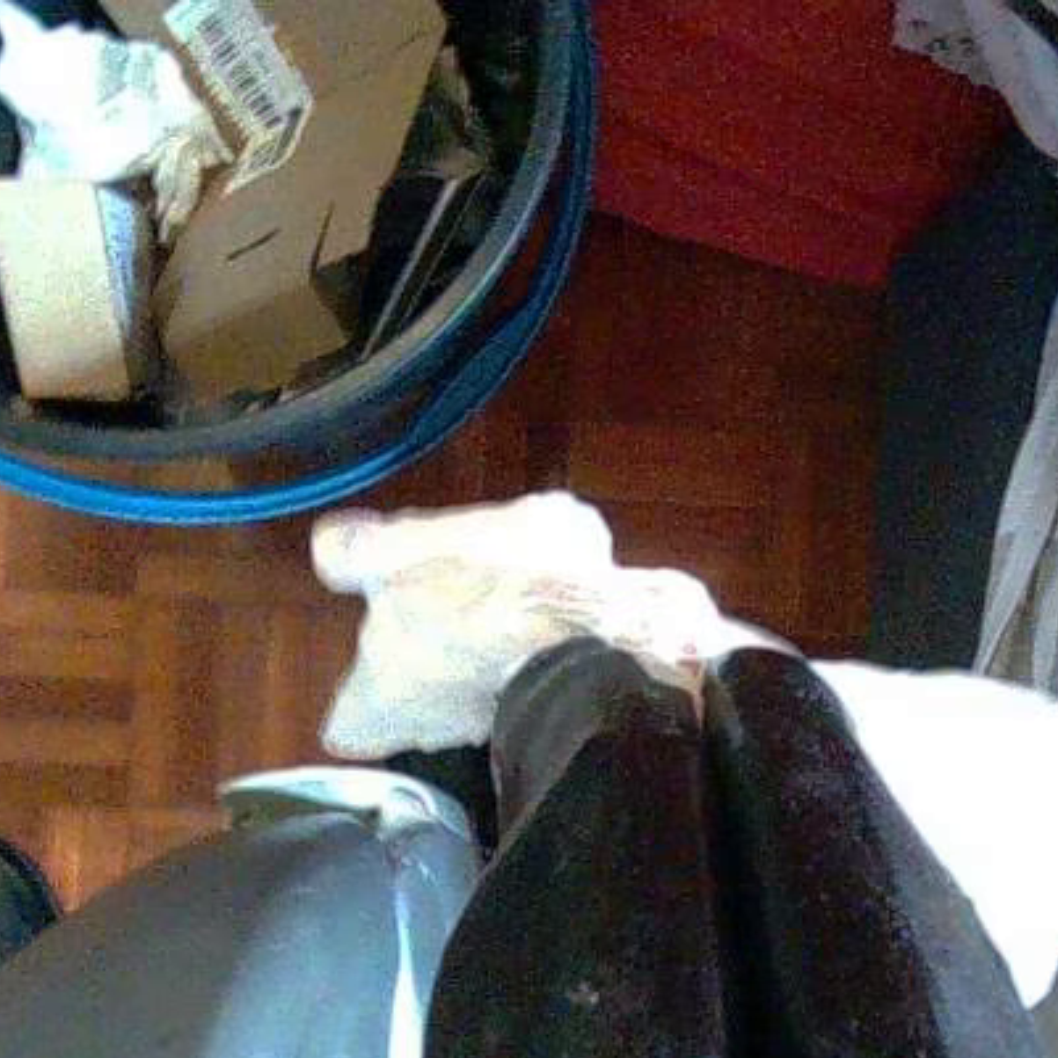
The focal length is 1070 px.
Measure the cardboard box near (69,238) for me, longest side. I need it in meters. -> 0.092
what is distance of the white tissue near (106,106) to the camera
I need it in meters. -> 0.478
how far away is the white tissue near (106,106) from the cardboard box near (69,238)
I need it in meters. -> 0.077
